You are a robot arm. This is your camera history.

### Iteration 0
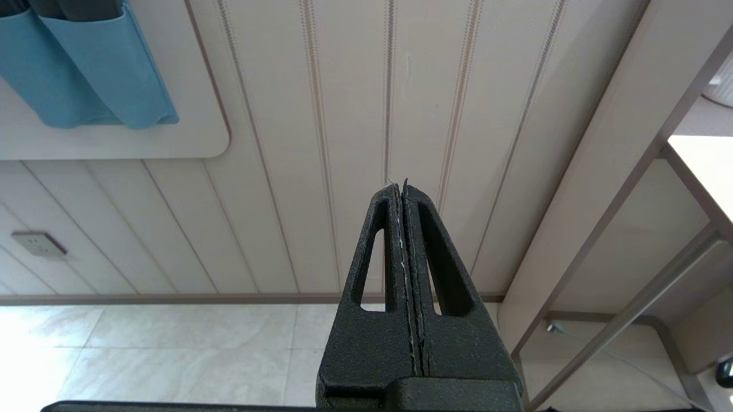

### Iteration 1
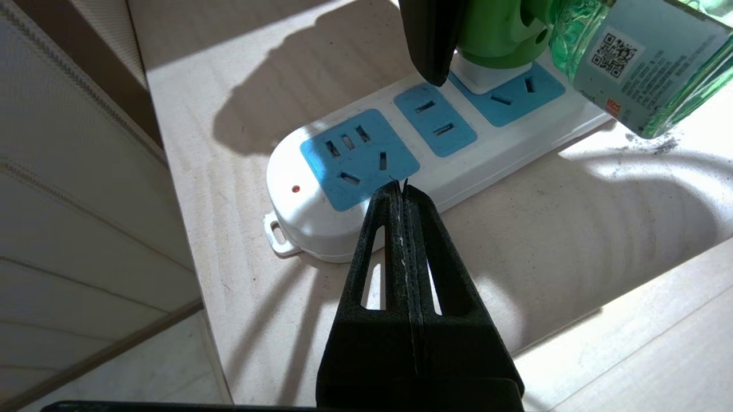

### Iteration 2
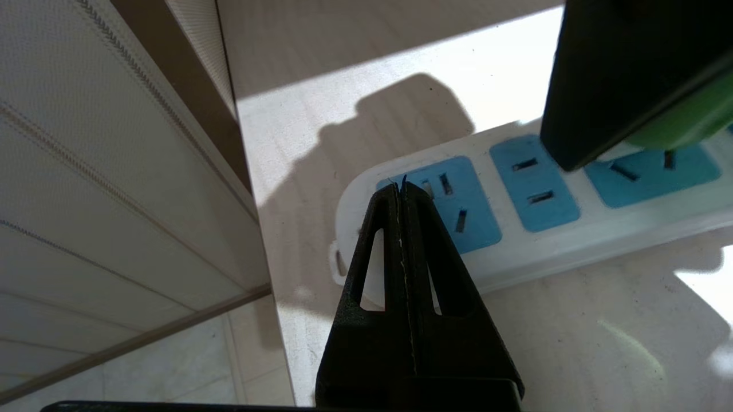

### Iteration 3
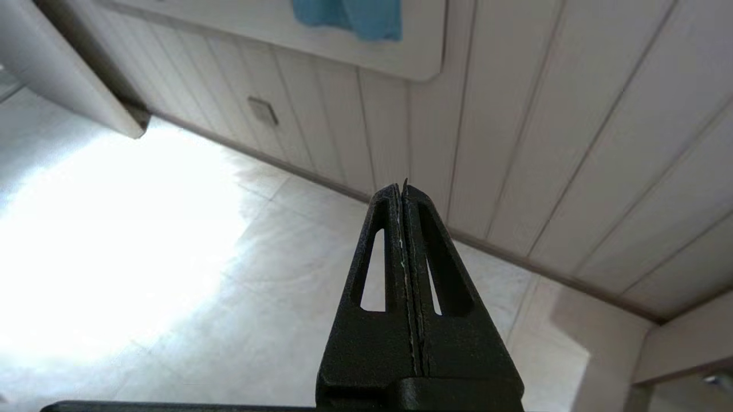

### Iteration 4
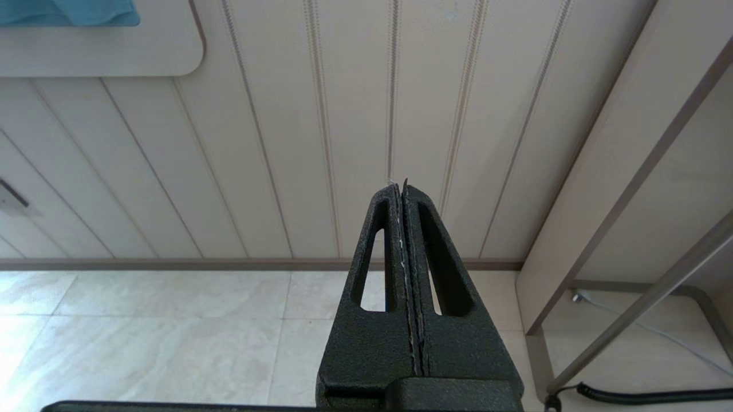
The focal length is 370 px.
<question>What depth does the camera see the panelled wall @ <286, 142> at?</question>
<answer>The distance from the camera to the panelled wall @ <286, 142> is 72.3 cm.</answer>
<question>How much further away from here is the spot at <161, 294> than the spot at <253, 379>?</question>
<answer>The difference in camera distance, the spot at <161, 294> minus the spot at <253, 379>, is 14.0 cm.</answer>
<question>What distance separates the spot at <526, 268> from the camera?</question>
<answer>The distance from the camera to the spot at <526, 268> is 93.1 cm.</answer>
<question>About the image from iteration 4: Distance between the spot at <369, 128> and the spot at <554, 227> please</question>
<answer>The spot at <369, 128> and the spot at <554, 227> sit about 44.6 cm from each other.</answer>
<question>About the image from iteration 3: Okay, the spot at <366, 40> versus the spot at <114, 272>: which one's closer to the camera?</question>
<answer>Measured from the camera, the closer of the spot at <366, 40> and the spot at <114, 272> is the spot at <366, 40>.</answer>
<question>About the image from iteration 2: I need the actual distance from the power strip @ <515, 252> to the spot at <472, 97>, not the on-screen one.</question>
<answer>A string stretched from the power strip @ <515, 252> to the spot at <472, 97> would measure 9.6 cm.</answer>
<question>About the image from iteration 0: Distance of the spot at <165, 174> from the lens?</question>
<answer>The spot at <165, 174> is at a depth of 77.4 cm.</answer>
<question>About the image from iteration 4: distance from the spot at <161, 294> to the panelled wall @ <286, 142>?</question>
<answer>Measured in 3D, the distance from the spot at <161, 294> to the panelled wall @ <286, 142> is 56.2 cm.</answer>
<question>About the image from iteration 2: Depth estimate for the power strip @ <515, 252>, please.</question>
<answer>The estimated depth of the power strip @ <515, 252> from the camera is 12.2 cm.</answer>
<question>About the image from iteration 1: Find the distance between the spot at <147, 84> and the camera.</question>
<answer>Looking through the camera, the spot at <147, 84> is about 20.7 cm away.</answer>
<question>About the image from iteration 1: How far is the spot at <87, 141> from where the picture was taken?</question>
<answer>The distance between the camera and the spot at <87, 141> comes out to 43.4 cm.</answer>
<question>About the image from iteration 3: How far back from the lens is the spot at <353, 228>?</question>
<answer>The distance from the camera to the spot at <353, 228> is 122.2 cm.</answer>
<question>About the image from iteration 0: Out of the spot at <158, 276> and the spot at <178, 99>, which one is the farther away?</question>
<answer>When the spot at <158, 276> and the spot at <178, 99> are compared by camera distance, the farther is the spot at <158, 276>.</answer>
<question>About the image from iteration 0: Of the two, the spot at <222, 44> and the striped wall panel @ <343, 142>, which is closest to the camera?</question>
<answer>Of the spot at <222, 44> and the striped wall panel @ <343, 142>, the camera is closer to the spot at <222, 44>.</answer>
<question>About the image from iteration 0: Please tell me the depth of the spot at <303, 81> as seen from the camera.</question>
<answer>The range from the camera to the spot at <303, 81> is 63.0 cm.</answer>
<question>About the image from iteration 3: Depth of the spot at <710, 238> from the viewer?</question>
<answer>The z-distance from the camera to the spot at <710, 238> is 71.1 cm.</answer>
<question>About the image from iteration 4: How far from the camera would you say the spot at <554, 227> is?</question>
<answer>The spot at <554, 227> has a depth from the camera of 79.5 cm.</answer>
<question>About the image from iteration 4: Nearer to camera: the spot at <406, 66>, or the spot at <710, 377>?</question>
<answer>Of the spot at <406, 66> and the spot at <710, 377>, the camera is closer to the spot at <406, 66>.</answer>
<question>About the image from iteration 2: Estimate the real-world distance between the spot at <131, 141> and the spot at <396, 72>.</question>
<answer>The distance of the spot at <131, 141> from the spot at <396, 72> is about 37.1 cm.</answer>
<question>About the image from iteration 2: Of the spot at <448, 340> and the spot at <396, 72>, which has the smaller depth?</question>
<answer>Comparing how far the spot at <448, 340> and the spot at <396, 72> are from the camera, the nearer is the spot at <448, 340>.</answer>
